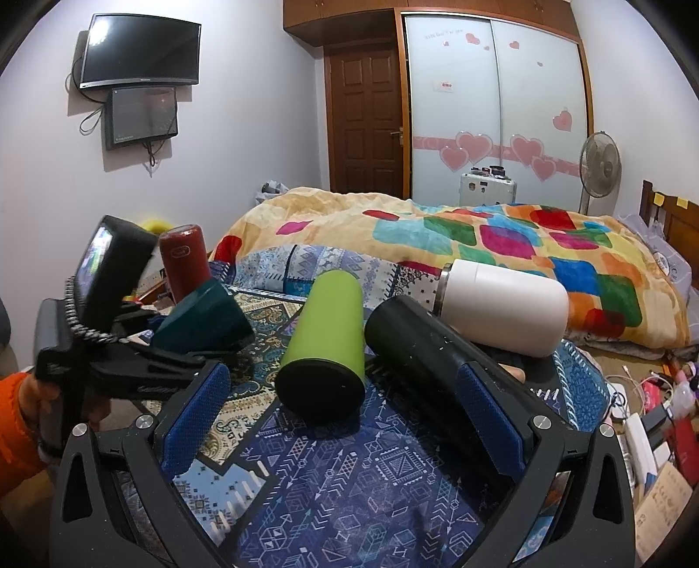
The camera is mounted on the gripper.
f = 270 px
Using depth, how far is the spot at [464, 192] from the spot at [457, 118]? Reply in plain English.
The Euclidean distance from the spot at [464, 192] to the spot at [457, 118] measures 651 millimeters.
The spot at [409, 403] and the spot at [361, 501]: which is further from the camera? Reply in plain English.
Between the spot at [409, 403] and the spot at [361, 501], the one lying at greater depth is the spot at [409, 403].
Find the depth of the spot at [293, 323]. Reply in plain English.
Looking through the camera, the spot at [293, 323] is about 323 millimeters away.
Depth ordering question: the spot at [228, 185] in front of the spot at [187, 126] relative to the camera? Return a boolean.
false
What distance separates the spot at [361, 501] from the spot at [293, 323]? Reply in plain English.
The distance of the spot at [361, 501] from the spot at [293, 323] is about 224 millimeters.
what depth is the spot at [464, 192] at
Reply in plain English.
The camera depth at the spot at [464, 192] is 1499 millimeters.
